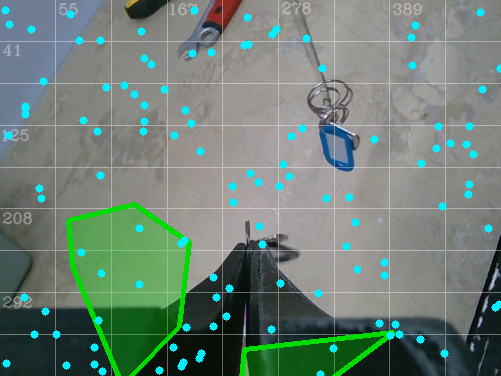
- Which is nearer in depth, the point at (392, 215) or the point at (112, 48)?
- the point at (392, 215)
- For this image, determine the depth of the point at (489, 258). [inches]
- 10.6 inches
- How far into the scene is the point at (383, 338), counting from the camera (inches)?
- 1.3 inches
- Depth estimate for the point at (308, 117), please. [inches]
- 15.1 inches
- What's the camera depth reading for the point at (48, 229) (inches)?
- 19.0 inches
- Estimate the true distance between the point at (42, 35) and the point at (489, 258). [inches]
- 29.2 inches
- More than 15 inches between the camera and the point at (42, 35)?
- yep
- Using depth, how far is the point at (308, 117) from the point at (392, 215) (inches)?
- 5.7 inches
